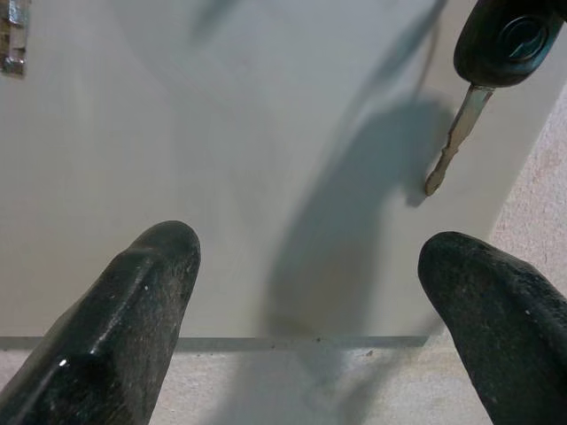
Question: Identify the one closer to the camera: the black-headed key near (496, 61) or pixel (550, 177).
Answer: the black-headed key near (496, 61)

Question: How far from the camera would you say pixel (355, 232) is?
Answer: ~15.9 centimeters

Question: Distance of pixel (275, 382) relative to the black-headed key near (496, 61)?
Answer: ~17.5 centimeters

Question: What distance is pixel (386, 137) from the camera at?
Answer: ~14.4 centimeters

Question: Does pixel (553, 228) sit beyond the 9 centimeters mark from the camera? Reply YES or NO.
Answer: YES

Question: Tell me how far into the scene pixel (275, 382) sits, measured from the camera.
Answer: ~19.3 centimeters

